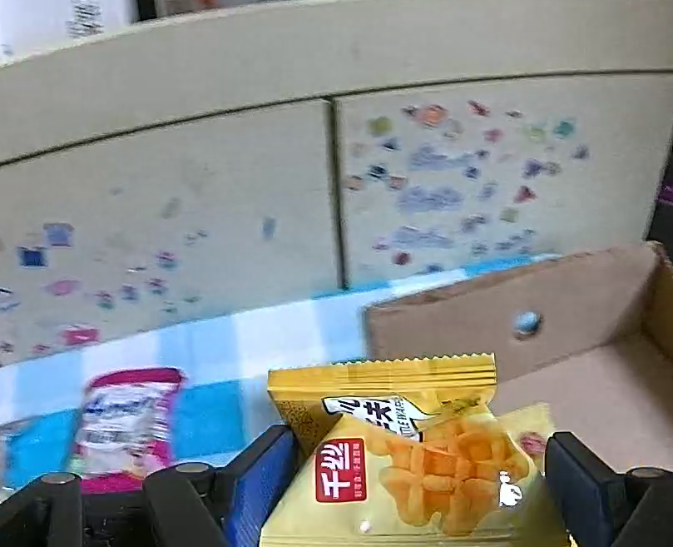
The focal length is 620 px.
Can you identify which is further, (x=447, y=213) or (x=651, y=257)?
(x=447, y=213)

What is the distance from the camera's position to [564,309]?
33.3 centimetres

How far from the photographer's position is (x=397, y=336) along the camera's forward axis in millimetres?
302

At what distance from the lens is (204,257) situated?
392 millimetres

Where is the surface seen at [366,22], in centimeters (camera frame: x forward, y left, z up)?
(32.3, -1.4, 13.8)

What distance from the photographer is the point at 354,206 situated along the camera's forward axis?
39.6cm

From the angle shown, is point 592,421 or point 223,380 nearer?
point 592,421

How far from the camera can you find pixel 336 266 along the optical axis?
1.380 ft

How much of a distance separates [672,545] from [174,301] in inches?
14.68

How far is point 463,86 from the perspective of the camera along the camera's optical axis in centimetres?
35.8

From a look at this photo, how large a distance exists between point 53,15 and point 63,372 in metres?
0.228

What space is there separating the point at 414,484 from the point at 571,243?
0.388 meters

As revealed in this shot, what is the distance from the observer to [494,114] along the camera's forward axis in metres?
0.375

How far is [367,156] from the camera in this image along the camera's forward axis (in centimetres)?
37.4

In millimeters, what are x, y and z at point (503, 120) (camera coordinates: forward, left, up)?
(379, -105, 99)

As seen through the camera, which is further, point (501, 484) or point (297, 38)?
point (297, 38)

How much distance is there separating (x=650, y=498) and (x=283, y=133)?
1.000 feet
